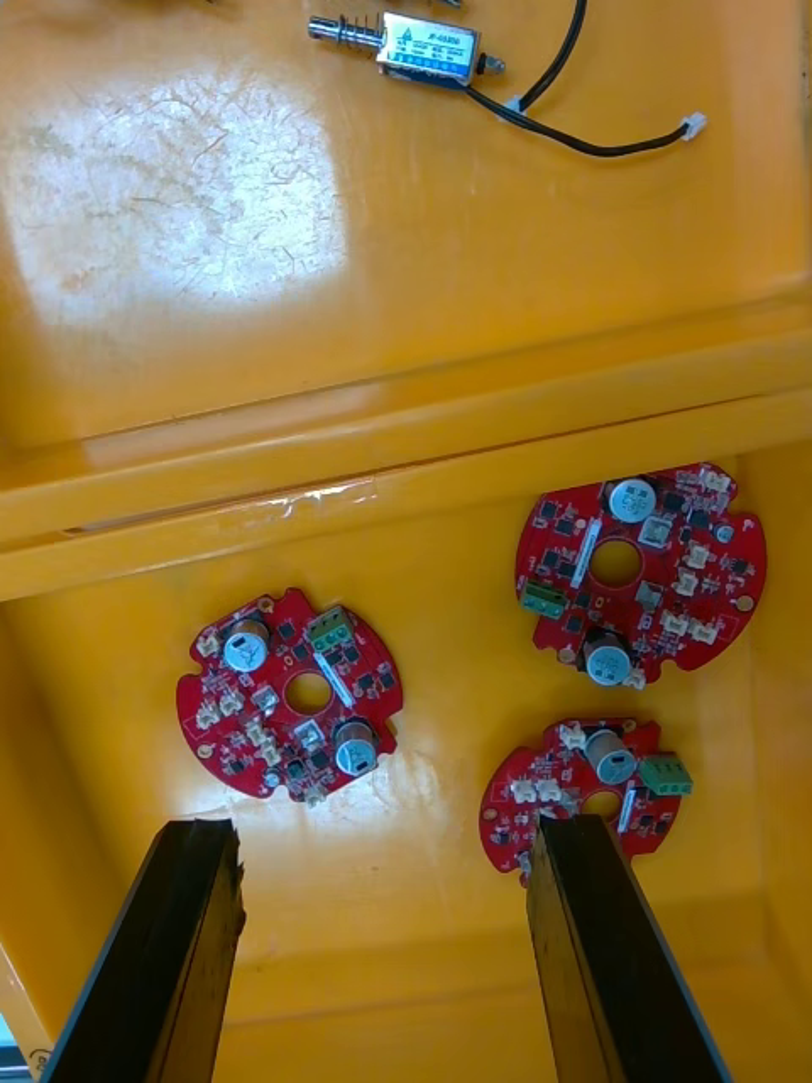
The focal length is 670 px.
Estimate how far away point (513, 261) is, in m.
0.231
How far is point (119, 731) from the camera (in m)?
0.294
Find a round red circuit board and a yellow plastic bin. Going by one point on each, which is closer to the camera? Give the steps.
Round red circuit board: pixel (557, 780), depth ≈ 27.8 cm
Yellow plastic bin: pixel (229, 302), depth ≈ 23.8 cm
Compare the depths: 23.8 < 27.8
Closer: yellow plastic bin
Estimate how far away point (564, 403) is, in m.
0.182
